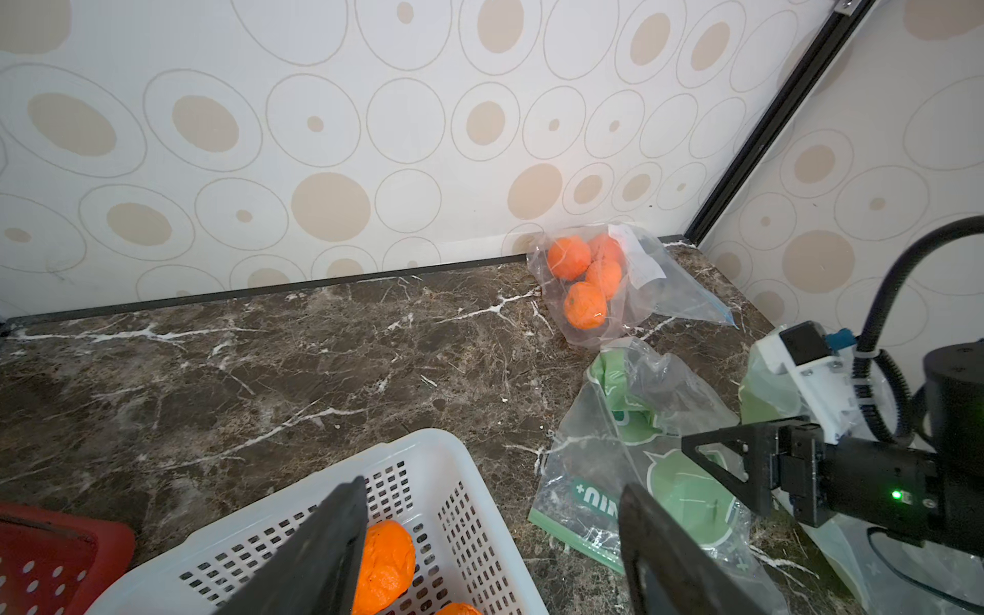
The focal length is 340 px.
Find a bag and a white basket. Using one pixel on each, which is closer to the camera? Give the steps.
Bag: at (610, 276), depth ≈ 55.9 cm
White basket: at (425, 485), depth ≈ 32.9 cm
Depths: 32.9 < 55.9
Answer: white basket
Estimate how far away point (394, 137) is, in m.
0.466
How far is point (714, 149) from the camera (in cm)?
66.7
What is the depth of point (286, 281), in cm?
55.2
